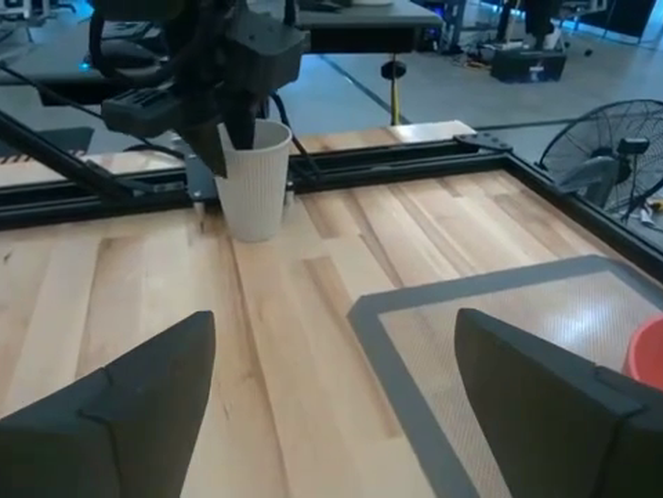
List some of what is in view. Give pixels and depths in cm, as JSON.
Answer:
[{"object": "white paper cup", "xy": [254, 180], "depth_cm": 42.2}]

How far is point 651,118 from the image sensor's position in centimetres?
179.8

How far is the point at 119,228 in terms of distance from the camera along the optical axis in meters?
0.475

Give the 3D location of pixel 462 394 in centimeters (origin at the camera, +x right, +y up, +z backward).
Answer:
(9.3, -10.5, -33.0)

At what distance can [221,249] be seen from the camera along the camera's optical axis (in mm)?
456

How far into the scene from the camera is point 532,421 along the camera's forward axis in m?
0.080

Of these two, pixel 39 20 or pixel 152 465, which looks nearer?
pixel 152 465

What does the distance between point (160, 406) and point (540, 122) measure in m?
3.660

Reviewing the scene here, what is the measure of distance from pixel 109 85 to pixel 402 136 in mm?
497

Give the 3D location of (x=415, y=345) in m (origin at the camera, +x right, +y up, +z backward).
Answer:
(0.066, -0.077, -0.367)

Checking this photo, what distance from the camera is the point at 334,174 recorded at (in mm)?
564

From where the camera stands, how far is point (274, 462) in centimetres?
27.8

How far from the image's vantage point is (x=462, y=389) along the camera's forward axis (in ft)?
1.099

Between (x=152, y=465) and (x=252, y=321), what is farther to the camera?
(x=252, y=321)

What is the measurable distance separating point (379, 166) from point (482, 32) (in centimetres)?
513.1

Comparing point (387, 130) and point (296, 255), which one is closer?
point (296, 255)

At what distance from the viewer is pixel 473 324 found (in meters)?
0.100

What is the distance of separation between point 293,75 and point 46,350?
0.948 ft
